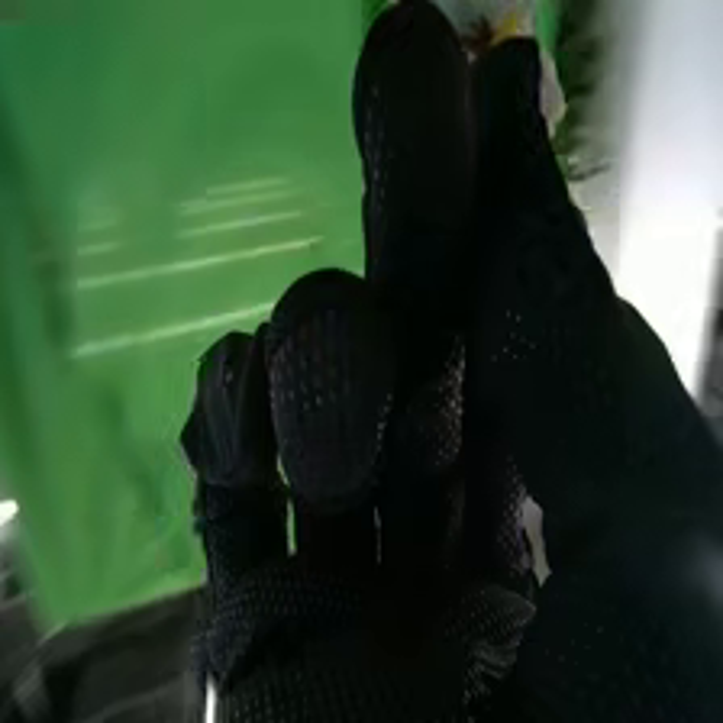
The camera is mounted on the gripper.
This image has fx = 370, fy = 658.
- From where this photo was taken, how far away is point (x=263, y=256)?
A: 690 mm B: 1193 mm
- B
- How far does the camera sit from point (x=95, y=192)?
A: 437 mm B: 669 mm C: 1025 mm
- C
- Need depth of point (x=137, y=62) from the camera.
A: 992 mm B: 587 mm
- A
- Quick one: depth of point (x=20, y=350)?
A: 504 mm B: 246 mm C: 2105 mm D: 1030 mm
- D
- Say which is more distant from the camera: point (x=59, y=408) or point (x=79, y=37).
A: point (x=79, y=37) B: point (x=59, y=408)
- B
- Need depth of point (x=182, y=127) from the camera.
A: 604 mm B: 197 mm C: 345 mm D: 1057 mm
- D
